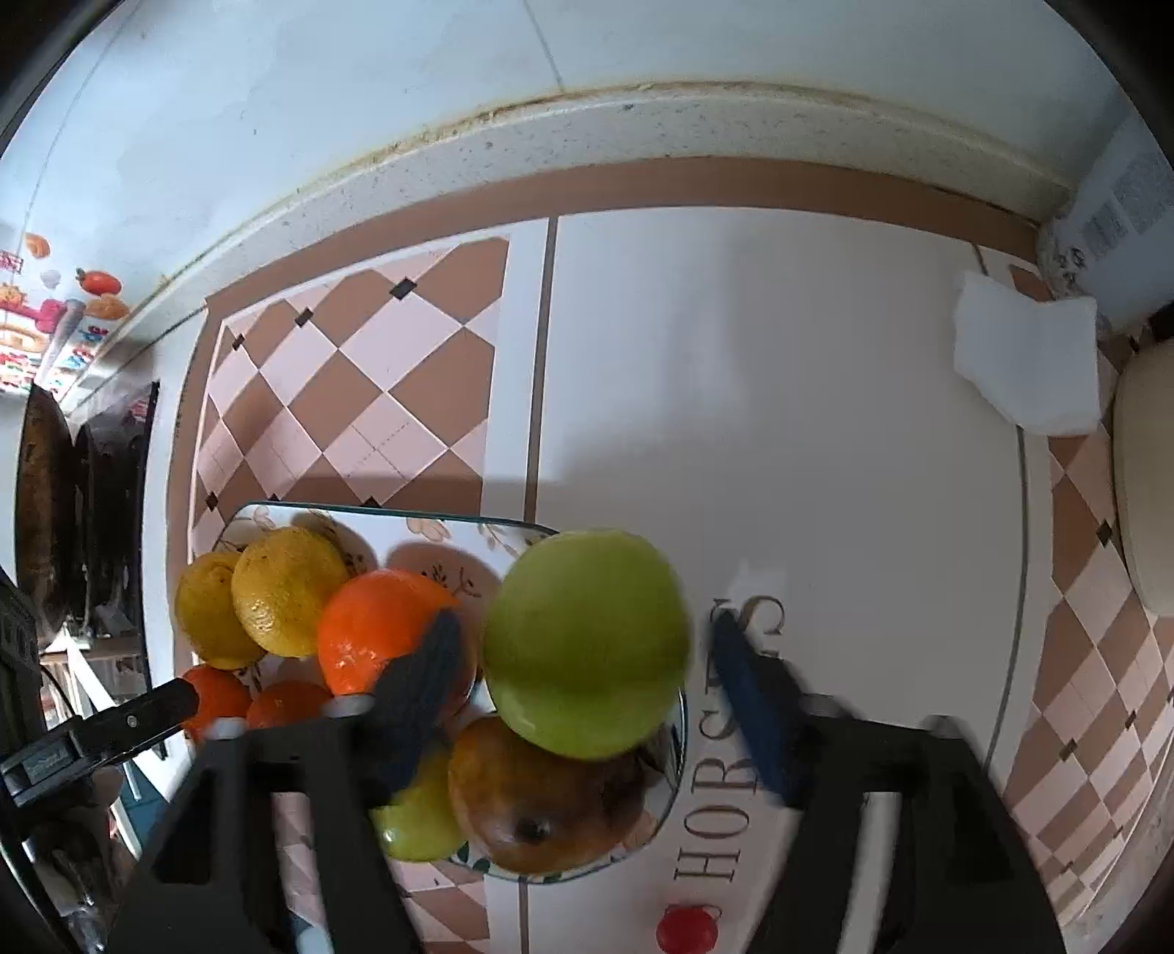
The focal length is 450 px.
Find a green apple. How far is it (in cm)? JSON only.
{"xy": [585, 650], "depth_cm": 9.0}
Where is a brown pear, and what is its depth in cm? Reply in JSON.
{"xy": [544, 813], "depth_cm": 10.1}
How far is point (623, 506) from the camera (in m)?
0.17
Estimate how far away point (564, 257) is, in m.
0.19
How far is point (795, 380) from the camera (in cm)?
16.2
